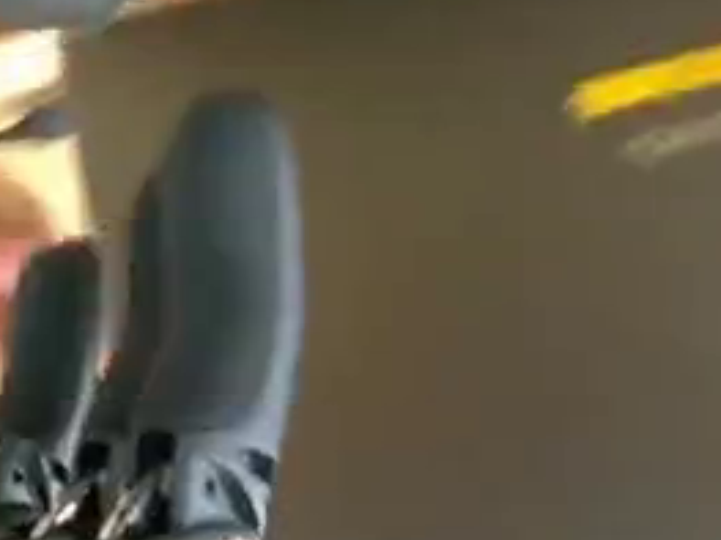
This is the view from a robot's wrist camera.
farther object (point (x=686, y=376) | point (x=675, y=138)) - Point (x=675, y=138)
farther object (point (x=371, y=338) | point (x=590, y=6)) - Point (x=590, y=6)
farther object (point (x=511, y=143) | point (x=700, y=382)) - Point (x=511, y=143)
point (x=404, y=393) range from camera - 29.5cm
d(point (x=404, y=393), point (x=511, y=143)) - 9.2cm
